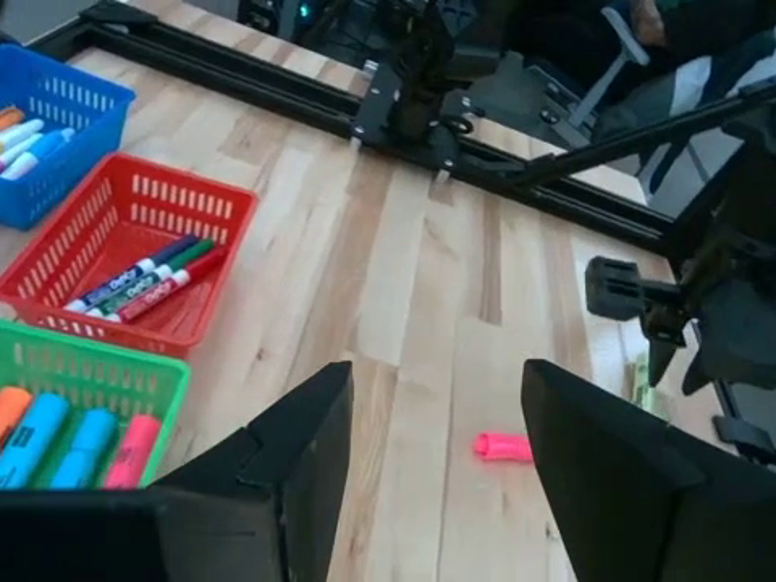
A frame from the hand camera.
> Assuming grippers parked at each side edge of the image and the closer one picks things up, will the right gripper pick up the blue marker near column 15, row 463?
no
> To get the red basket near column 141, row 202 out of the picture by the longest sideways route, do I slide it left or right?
right
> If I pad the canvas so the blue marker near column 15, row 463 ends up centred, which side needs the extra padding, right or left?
left
